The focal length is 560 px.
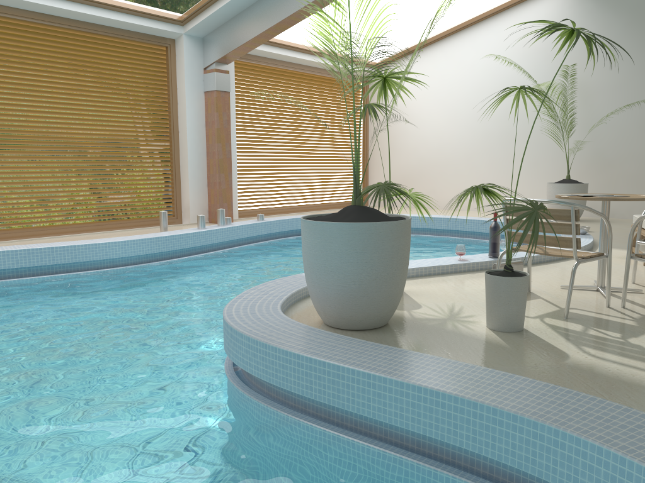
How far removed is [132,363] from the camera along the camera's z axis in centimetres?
347

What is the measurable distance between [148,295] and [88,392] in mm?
2313

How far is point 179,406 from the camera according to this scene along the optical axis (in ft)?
9.29

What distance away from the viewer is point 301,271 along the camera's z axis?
6.48 meters

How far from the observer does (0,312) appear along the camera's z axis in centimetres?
469

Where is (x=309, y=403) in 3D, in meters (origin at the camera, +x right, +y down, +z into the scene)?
(-0.06, 0.80, 2.75)

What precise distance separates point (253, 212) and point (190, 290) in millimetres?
5259

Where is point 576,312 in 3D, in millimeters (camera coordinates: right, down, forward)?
(1647, 459, 3620)

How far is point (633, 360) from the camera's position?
2.72m

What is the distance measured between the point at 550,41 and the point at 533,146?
192cm

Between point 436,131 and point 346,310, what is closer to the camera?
point 346,310

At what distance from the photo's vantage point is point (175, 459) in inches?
91.3

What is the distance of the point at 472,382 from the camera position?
225 centimetres

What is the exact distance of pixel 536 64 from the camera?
34.7ft

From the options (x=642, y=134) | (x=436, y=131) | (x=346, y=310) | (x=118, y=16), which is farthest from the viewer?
(x=436, y=131)

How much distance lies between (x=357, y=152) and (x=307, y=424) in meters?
1.54

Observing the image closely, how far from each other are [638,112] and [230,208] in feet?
23.5

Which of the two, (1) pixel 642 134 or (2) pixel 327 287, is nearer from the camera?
(2) pixel 327 287

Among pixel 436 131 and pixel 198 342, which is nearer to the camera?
pixel 198 342

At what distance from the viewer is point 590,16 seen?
9.89 metres

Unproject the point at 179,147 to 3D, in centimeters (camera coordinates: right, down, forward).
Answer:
(-238, -156, 927)

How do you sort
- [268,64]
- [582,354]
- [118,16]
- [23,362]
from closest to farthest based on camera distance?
1. [582,354]
2. [23,362]
3. [118,16]
4. [268,64]

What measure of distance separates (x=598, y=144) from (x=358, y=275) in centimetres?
865
